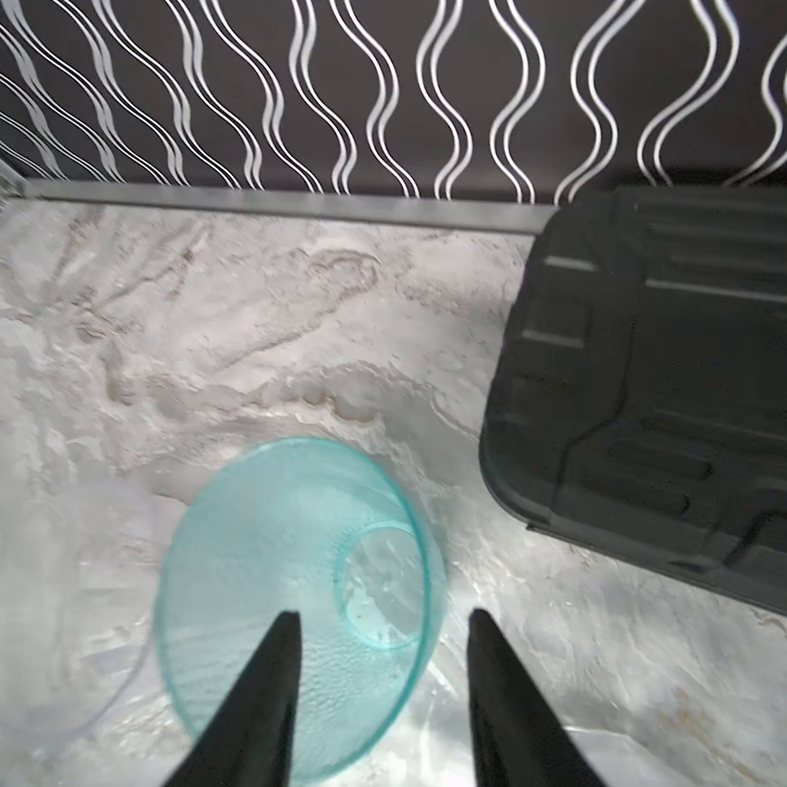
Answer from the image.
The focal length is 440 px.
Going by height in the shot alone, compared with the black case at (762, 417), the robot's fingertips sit lower.
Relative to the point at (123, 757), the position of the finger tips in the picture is higher.
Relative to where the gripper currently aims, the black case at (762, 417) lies 4.9 inches to the right and 0.5 inches up.
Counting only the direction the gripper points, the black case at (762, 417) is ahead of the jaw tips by 2.6 inches.
